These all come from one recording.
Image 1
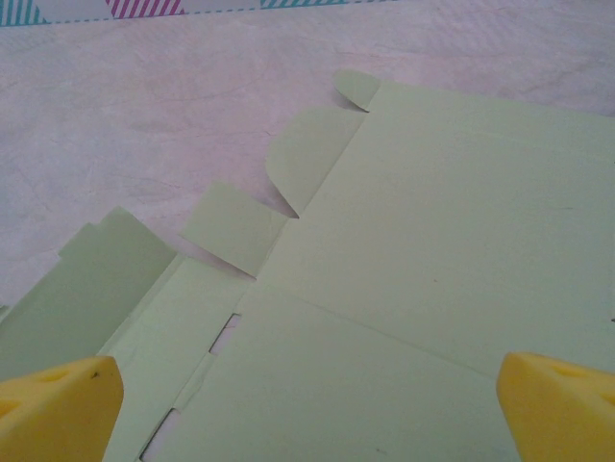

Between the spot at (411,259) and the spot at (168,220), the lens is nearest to the spot at (411,259).
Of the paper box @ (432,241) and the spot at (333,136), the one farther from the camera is the spot at (333,136).
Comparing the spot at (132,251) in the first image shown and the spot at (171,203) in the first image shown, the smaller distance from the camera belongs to the spot at (132,251) in the first image shown.
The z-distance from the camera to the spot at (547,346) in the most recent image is 15 centimetres.
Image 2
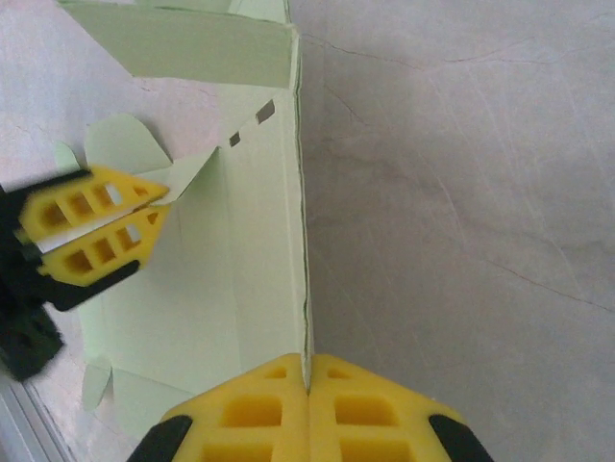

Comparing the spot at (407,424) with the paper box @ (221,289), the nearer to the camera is the spot at (407,424).
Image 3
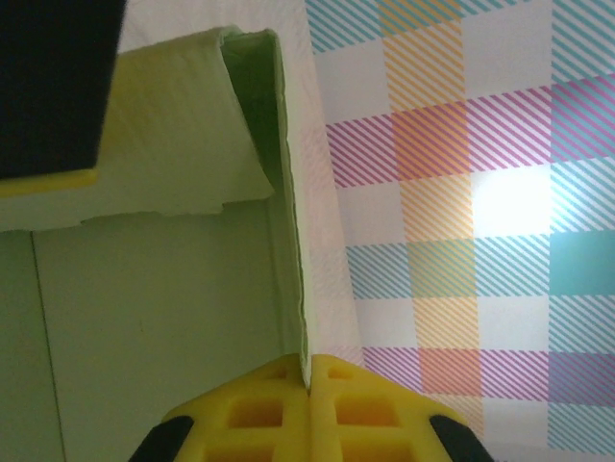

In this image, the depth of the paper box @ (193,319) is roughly 12 centimetres.
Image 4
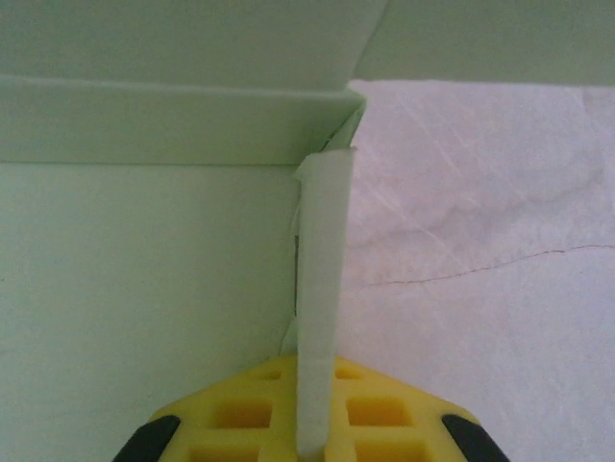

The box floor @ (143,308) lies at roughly 9 centimetres from the camera.
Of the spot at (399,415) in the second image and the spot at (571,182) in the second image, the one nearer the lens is the spot at (399,415) in the second image.
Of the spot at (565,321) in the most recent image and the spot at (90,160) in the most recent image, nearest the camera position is the spot at (90,160) in the most recent image.
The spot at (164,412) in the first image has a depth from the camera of 15 centimetres.
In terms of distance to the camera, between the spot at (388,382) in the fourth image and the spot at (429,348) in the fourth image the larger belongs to the spot at (429,348) in the fourth image.
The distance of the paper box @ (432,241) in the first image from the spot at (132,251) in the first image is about 15 centimetres.
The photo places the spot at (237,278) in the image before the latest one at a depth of 12 centimetres.
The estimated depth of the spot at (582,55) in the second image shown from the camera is 11 centimetres.
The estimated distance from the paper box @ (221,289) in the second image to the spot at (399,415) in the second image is 16 centimetres.
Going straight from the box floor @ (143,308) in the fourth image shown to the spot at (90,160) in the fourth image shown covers 4 centimetres.
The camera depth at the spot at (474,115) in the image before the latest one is 45 centimetres.
